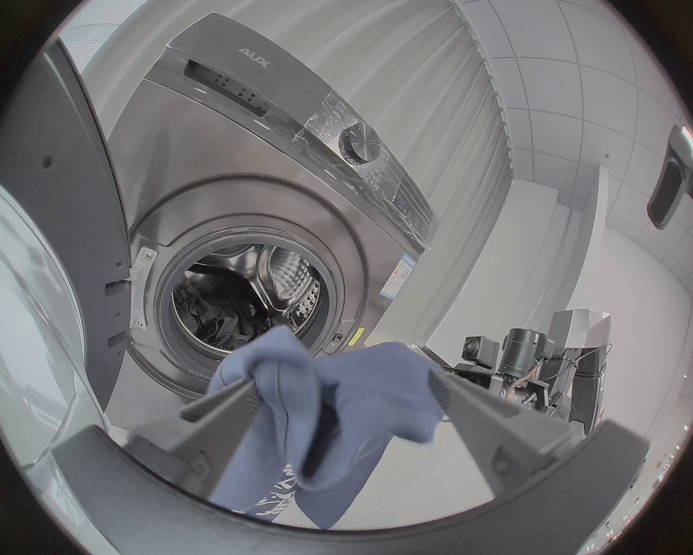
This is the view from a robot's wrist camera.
Tell me the distance from the viewpoint to the surface at <343, 149>. Report lengths in centimeters. A rough figure will do. Number only.
Answer:
24
The surface at <204, 274> to the surface at <343, 149>, how far? Report lengths in centimeters. A rough figure will do. Number only.
Answer:
51
Guess how far the surface at <204, 274> is from the lens. Report lengths in centimeters. A rough figure will do. Number only.
Answer:
48
